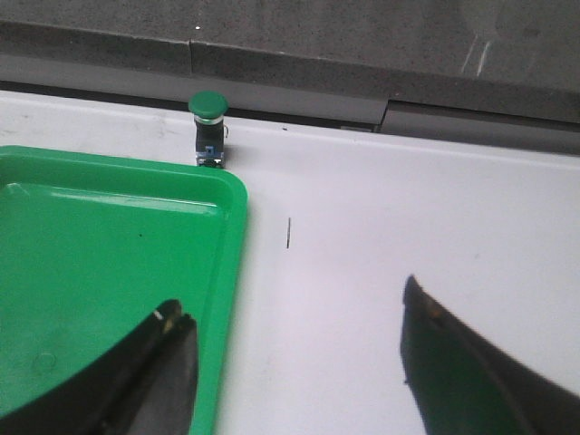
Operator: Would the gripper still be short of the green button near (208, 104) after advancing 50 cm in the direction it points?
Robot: no
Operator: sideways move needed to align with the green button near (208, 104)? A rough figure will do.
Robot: 8 cm to the left
